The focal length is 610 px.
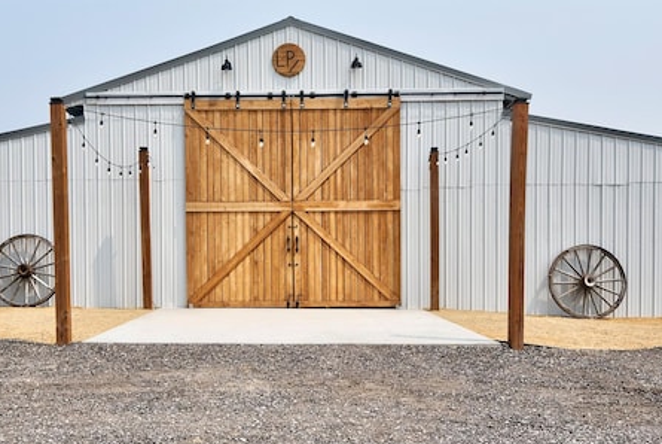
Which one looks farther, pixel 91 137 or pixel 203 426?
pixel 91 137

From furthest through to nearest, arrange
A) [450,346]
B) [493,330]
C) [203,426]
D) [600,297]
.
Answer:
1. [600,297]
2. [493,330]
3. [450,346]
4. [203,426]

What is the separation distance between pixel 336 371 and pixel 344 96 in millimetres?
6703

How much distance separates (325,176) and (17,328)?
18.7ft

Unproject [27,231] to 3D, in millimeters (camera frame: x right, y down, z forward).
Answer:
(-5569, 172, 10991)

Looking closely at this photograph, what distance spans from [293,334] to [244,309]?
333 cm

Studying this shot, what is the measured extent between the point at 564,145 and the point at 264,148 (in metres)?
5.21

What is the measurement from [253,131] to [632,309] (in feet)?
23.8

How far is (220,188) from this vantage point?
36.8 feet

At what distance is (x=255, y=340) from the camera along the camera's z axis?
23.9 ft

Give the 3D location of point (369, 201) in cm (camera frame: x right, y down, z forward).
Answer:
(69, -36, 1124)

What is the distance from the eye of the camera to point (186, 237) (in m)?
11.1

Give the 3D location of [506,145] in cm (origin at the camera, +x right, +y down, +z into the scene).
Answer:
(310, -135, 1120)

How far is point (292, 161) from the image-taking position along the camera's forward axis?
11284 mm

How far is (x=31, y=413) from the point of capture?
13.4 ft

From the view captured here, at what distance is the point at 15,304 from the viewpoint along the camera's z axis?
35.5ft

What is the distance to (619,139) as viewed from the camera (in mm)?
10685

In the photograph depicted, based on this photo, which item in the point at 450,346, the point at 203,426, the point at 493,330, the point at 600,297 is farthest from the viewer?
the point at 600,297

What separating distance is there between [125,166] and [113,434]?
8.24m

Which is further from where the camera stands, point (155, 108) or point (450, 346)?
point (155, 108)

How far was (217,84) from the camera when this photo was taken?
11.3 meters

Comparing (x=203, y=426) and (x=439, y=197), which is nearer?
(x=203, y=426)

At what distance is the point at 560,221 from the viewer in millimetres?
10777
